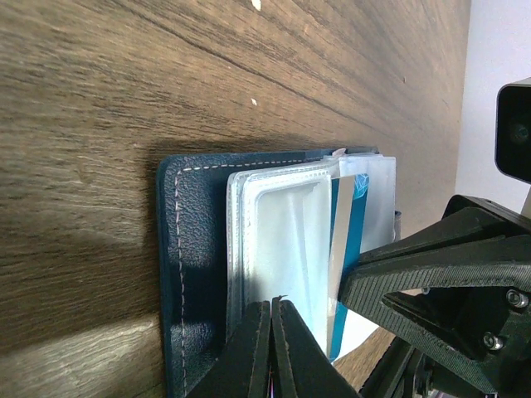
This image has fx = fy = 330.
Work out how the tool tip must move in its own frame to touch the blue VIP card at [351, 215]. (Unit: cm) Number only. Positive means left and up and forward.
[-3.1, 1.4, 4.0]
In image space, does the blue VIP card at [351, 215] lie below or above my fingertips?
above
